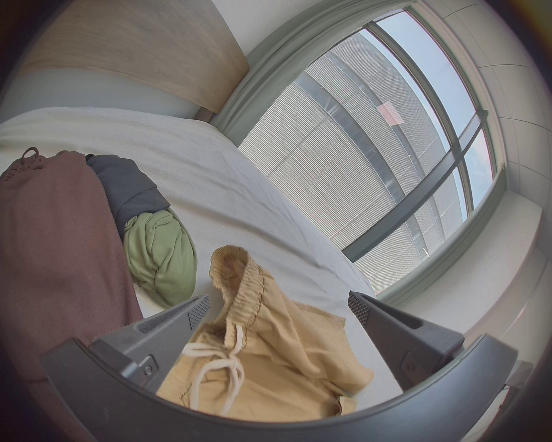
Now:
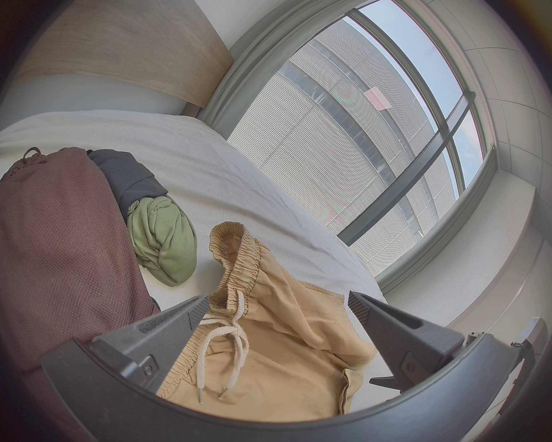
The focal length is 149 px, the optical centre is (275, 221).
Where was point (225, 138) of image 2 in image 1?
[236, 145]
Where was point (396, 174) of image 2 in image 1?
[405, 191]
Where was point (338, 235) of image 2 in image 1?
[343, 250]
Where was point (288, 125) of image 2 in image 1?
[299, 136]
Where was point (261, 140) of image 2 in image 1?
[272, 150]
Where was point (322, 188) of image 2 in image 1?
[330, 202]
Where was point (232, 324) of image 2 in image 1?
[229, 356]
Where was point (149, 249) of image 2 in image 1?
[146, 270]
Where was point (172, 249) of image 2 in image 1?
[169, 272]
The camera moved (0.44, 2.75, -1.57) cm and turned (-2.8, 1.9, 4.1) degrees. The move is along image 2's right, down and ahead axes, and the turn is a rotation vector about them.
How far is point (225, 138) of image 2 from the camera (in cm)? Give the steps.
Match in image 1: (236, 145)
Lens distortion: too large to triangulate
Depth ≈ 94.4 cm
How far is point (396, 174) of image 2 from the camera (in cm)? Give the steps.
Match in image 1: (405, 191)
Lens distortion: too large to triangulate
Depth ≈ 114.2 cm
